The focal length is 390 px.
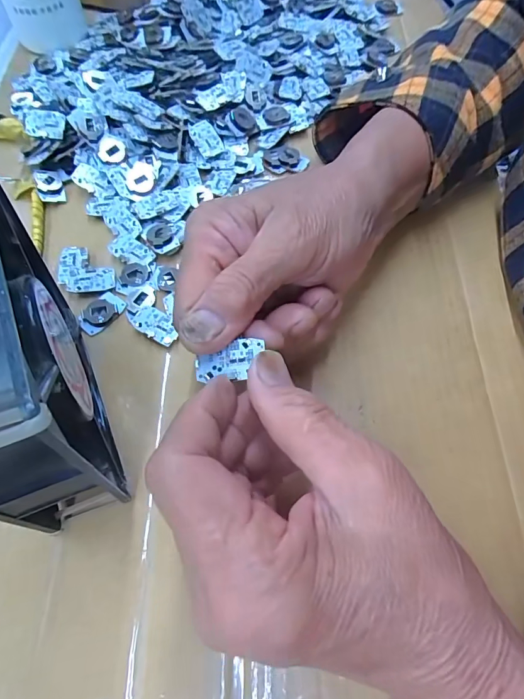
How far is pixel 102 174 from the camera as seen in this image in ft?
0.963

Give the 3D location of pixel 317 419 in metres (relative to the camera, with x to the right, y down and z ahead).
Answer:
(0.019, 0.024, 0.130)

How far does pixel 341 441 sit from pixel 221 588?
2.24 inches

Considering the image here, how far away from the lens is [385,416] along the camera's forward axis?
215 mm

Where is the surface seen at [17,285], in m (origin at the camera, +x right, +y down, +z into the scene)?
(-0.093, -0.023, 0.148)

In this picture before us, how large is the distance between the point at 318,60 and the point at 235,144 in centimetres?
12.7

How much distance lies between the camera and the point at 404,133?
0.223 metres

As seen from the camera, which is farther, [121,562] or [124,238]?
[124,238]

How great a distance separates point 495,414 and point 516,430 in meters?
0.014

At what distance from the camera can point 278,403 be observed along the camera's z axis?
0.136m

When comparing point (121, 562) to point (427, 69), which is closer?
point (121, 562)

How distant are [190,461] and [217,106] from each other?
297 mm

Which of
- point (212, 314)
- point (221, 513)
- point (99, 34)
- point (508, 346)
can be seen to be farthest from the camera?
point (99, 34)

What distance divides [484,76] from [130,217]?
232 mm

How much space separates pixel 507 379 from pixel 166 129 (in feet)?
0.962

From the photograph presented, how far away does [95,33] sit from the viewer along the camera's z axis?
388mm

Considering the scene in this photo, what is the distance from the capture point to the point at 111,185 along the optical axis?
0.293 m

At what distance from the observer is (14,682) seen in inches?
6.10

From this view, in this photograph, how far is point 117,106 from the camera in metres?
0.304

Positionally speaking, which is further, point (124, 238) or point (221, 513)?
point (124, 238)

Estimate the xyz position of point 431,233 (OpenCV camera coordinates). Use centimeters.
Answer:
(11.7, -7.8, 27.8)

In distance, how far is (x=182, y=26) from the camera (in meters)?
0.373

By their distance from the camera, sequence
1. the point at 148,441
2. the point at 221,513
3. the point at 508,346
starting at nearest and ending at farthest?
the point at 221,513, the point at 148,441, the point at 508,346
